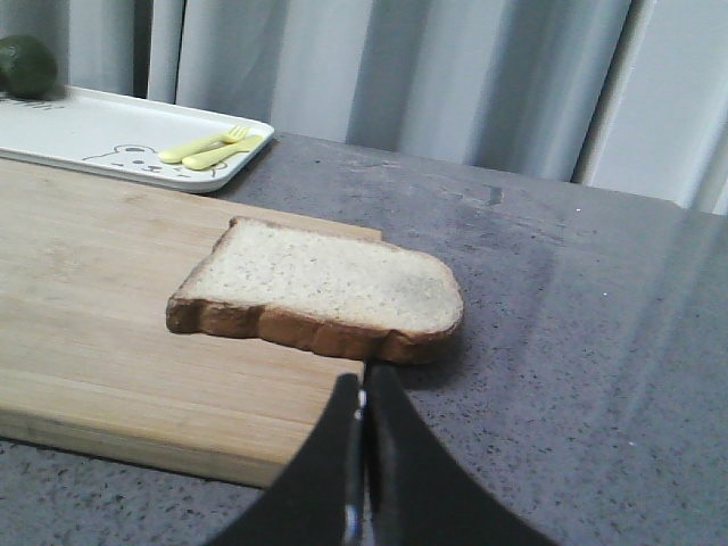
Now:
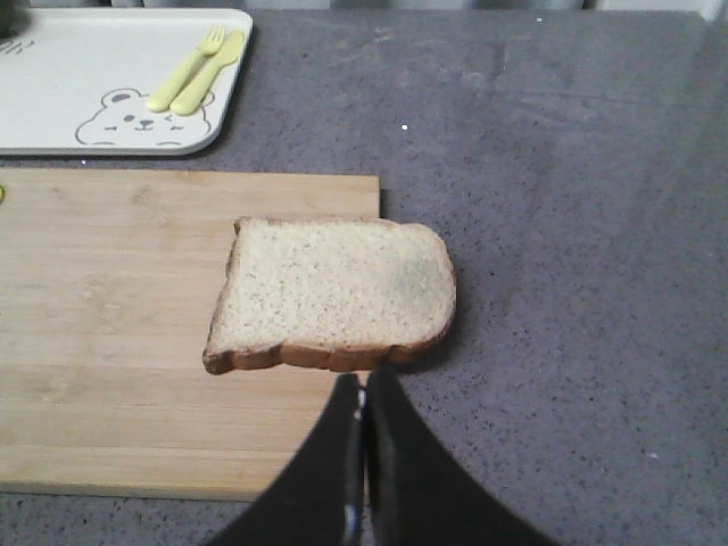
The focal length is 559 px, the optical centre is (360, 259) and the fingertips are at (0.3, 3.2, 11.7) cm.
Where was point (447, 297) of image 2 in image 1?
[454, 307]
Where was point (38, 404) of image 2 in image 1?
out of view
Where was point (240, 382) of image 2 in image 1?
[203, 345]
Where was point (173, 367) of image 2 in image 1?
[126, 319]
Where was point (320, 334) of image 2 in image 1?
[309, 307]
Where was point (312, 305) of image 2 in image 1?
[304, 285]
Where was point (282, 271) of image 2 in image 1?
[275, 257]
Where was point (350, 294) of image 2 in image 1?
[348, 285]
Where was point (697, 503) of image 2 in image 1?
out of view
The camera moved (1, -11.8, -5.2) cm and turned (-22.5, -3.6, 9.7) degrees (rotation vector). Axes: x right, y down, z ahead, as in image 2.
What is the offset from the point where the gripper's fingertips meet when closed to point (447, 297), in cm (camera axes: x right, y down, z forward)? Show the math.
Same point in image 1: (454, 307)
Lens distortion: small
With the camera's turn undone = (454, 307) rotated by (22.5, 3.6, -9.7) degrees = (484, 61)
Disparity in y = 61 - 297 = -236 px
Pixels from centre = 61 - 259 = -198 px
Depth = (focal length * move down - pixels from centre * move ahead) / disparity = (559 * (-11.8) - (-198) * (-5.2)) / (-236) = (-6596.2 - 1029.6) / (-236) = -7625.8 / (-236) = 32.3 cm
Right of the camera = (x - centre x) * depth / focal length = (447 - 360) * 32.3 / 559 = 5.0 cm
Down from the camera = (y - centre y) * depth / focal length = (297 - 259) * 32.3 / 559 = 2.2 cm
Offset = (right, down, depth) - fingertips = (5.0, 2.2, 32.3) - (0.3, 3.2, 11.7) = (4.7, -1.0, 20.6) cm
Is that point where the fingertips would close? no
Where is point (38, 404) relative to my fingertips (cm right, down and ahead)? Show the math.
Same point in image 1: out of view, so can't triangulate
Depth ≈ 29.6 cm
Right of the camera ≈ -16.9 cm
Down from the camera ≈ 7.6 cm
Offset = (right, down, depth) - fingertips = (-16.9, 7.6, 29.6) - (0.3, 3.2, 11.7) = (-17.2, 4.4, 17.9) cm
Is that point where the fingertips would close? no
